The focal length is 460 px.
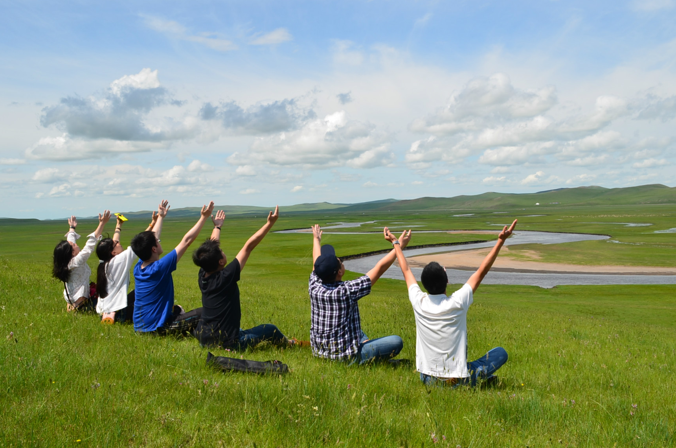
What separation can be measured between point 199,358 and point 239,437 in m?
2.65

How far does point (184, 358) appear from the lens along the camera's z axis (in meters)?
6.66

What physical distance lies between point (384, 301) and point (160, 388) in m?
16.4

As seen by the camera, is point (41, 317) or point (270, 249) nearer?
point (41, 317)

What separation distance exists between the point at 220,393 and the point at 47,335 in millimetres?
4206

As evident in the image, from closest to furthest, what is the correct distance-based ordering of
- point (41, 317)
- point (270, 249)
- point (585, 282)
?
point (41, 317)
point (585, 282)
point (270, 249)

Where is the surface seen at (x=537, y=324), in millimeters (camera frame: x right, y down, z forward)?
(7076, 3564, 16535)

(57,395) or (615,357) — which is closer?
(57,395)

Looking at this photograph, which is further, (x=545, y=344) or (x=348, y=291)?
(x=545, y=344)

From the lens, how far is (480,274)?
653 cm

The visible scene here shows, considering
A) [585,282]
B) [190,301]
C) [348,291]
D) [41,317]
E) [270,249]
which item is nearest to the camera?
[348,291]

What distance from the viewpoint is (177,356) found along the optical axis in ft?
22.0

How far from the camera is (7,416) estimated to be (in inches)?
167

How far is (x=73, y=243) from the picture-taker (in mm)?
10049

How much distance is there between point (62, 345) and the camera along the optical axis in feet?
22.5

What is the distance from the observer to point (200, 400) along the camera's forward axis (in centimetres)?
498

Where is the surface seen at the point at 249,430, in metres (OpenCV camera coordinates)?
(-0.83, 1.95, 4.38)

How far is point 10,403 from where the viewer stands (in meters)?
4.62

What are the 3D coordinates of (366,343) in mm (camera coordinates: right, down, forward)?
(444, 1904, 7386)

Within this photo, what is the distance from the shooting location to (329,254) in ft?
23.3

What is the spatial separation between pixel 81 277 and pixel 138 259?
126cm

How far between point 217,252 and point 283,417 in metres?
3.44

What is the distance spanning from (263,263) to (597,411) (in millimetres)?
45412
